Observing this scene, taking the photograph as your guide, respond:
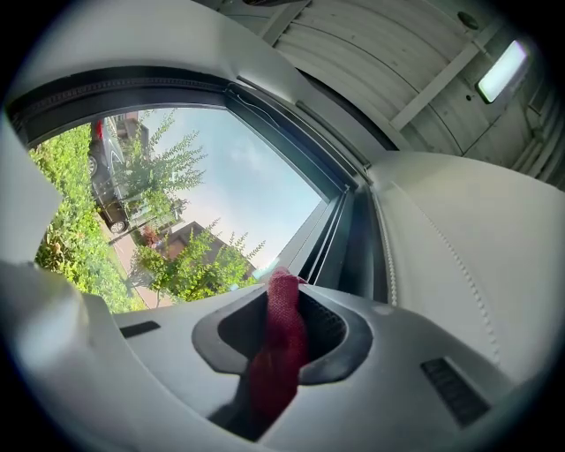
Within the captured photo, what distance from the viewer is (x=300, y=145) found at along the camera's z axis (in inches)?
15.36

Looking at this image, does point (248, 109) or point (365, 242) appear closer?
point (365, 242)

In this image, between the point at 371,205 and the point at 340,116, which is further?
the point at 340,116

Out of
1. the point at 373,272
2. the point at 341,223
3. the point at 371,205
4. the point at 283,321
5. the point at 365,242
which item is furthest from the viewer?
the point at 371,205

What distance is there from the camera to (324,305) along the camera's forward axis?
2.67 inches

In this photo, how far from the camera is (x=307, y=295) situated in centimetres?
8.2

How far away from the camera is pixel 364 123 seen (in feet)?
2.58

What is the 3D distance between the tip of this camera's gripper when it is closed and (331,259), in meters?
0.08

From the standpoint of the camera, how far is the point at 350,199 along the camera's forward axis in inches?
13.12

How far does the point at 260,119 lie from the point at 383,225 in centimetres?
50.0

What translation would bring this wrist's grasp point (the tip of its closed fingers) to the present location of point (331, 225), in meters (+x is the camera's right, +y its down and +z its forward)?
(0.094, -0.046, 0.136)

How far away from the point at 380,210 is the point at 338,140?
820mm

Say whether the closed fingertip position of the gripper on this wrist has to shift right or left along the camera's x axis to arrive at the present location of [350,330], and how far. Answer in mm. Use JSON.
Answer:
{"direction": "right", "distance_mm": 35}

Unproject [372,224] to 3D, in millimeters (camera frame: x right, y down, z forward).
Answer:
(162, 5, 223)

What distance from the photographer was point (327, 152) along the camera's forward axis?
398mm

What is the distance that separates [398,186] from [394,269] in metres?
0.25

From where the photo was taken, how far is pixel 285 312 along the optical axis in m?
0.08

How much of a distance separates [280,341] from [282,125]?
1.684 feet

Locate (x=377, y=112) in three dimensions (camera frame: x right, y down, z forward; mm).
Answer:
(715, -851, 733)

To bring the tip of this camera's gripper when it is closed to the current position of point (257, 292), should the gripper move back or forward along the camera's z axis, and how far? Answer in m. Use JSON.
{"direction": "back", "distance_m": 0.021}

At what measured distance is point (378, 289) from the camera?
0.12 m

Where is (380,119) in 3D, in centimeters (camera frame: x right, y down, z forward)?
(73.3, -79.2, 74.5)

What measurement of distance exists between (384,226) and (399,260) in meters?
0.10

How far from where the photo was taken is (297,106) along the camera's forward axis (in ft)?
2.80

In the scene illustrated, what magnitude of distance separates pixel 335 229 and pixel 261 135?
0.48 m

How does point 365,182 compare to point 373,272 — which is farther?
point 365,182

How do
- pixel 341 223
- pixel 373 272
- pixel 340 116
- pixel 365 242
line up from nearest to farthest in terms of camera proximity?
pixel 373 272
pixel 365 242
pixel 341 223
pixel 340 116
